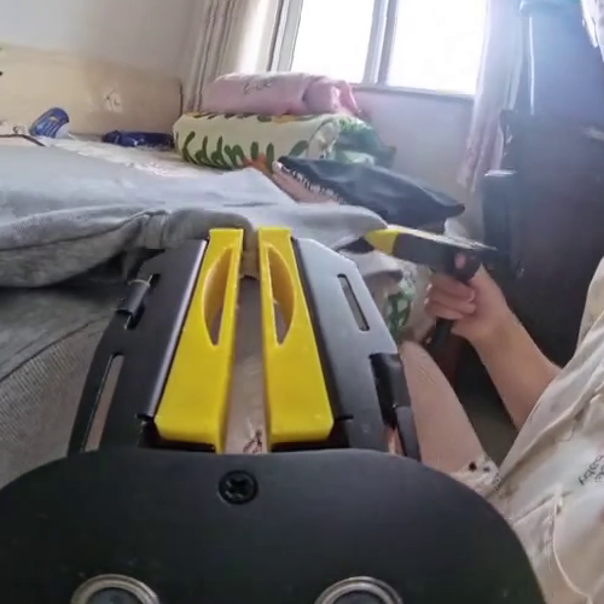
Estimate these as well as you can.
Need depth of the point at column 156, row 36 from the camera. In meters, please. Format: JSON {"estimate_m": 3.1}
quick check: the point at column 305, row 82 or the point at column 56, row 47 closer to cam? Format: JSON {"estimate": "point at column 305, row 82"}
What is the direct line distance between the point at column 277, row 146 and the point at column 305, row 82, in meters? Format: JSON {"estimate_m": 0.5}
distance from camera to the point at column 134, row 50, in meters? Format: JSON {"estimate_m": 3.0}
